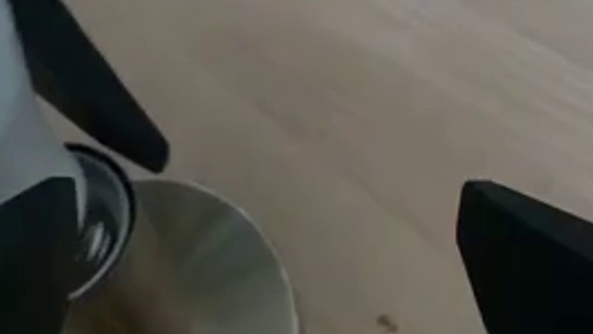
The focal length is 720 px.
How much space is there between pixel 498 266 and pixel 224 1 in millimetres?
212

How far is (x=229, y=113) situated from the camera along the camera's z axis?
25.8cm

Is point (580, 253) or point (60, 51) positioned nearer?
point (580, 253)

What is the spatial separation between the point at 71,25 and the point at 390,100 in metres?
0.137

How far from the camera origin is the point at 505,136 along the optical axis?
0.795 ft

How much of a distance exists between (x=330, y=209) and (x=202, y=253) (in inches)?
1.76

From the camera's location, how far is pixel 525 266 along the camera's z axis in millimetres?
94

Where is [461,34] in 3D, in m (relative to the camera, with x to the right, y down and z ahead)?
(0.059, -0.049, 0.268)

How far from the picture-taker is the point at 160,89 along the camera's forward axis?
266 millimetres

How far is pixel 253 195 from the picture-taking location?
238 mm

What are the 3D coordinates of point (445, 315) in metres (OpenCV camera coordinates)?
(0.040, 0.040, 0.212)

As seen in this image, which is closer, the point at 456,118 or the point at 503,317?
the point at 503,317

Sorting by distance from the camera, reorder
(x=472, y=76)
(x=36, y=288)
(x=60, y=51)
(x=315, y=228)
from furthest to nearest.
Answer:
(x=472, y=76) → (x=315, y=228) → (x=60, y=51) → (x=36, y=288)

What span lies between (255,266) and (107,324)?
0.194 feet

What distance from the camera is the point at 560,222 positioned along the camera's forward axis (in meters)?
0.093

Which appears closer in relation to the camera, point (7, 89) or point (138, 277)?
point (7, 89)

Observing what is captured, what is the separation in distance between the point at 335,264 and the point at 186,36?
0.112 meters

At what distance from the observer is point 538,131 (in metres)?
0.242

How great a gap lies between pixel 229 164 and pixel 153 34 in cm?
7.2

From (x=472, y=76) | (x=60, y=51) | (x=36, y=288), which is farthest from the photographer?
(x=472, y=76)

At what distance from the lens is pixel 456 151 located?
241mm

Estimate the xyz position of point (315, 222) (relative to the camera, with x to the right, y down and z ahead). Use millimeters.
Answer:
(5, 17, 232)

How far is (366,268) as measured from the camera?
222 millimetres
